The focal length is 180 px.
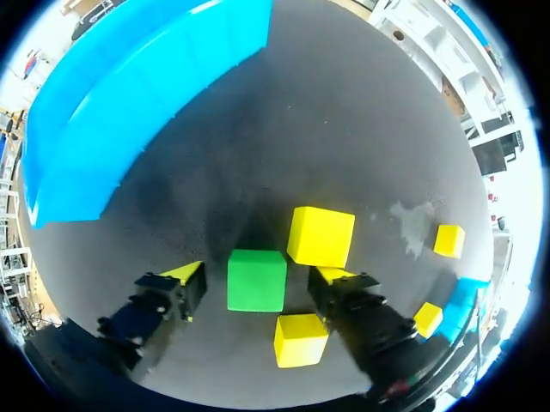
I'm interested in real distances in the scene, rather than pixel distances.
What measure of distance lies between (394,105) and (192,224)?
20.2cm

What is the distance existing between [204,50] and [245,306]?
0.15m

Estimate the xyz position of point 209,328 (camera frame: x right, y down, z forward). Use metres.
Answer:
(-0.041, 0.095, 0.105)

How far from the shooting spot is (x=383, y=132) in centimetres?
12.0

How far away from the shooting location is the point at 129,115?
76 mm

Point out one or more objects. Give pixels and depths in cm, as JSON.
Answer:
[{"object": "yellow cube", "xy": [320, 236], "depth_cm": 8.4}, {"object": "green cube", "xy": [256, 281], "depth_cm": 8.2}]

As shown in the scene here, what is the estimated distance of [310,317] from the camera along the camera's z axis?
10.6 cm

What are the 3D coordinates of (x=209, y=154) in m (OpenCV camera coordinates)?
(-0.036, -0.031, 0.114)

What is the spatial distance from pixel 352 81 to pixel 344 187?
102mm

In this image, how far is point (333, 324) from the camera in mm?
63

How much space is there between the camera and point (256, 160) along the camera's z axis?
0.12 metres

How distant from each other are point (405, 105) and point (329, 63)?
3.50 inches

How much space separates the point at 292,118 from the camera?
0.386 ft

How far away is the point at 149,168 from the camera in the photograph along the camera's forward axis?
0.366 feet

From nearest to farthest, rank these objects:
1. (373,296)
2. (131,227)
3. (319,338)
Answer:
(373,296)
(319,338)
(131,227)

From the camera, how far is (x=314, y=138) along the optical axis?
0.384 feet

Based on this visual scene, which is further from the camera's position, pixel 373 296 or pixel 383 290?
pixel 383 290

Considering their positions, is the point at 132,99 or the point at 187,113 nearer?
the point at 132,99
